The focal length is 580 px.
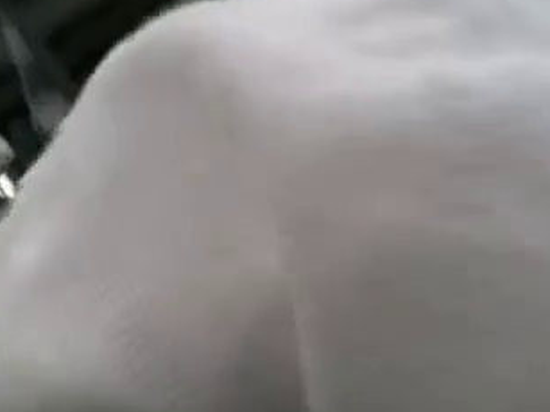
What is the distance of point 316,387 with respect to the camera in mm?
63

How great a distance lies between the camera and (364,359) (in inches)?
2.41

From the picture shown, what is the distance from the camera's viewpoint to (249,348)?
0.215 ft

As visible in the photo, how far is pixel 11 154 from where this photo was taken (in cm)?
302.4

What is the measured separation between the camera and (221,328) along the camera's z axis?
0.067m

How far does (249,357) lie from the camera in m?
0.065

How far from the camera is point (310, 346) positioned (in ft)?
0.207

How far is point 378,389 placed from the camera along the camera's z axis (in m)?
0.060
